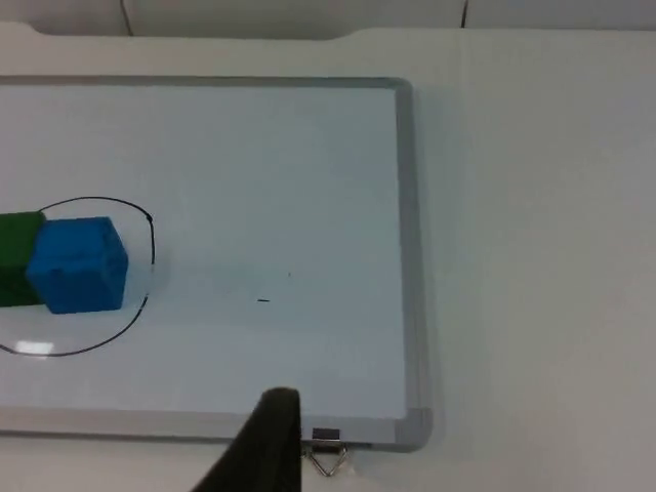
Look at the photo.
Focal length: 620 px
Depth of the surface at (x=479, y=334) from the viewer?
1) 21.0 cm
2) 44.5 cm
2)
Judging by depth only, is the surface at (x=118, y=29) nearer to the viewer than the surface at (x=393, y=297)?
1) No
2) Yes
1)
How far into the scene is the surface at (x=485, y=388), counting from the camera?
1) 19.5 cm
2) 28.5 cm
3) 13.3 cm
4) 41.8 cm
4)
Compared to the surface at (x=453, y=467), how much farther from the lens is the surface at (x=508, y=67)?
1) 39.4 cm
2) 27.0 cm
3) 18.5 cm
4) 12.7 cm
2)
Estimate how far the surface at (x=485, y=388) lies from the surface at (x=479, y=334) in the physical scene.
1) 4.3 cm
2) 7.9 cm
1)
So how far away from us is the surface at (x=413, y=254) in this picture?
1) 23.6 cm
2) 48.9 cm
2)
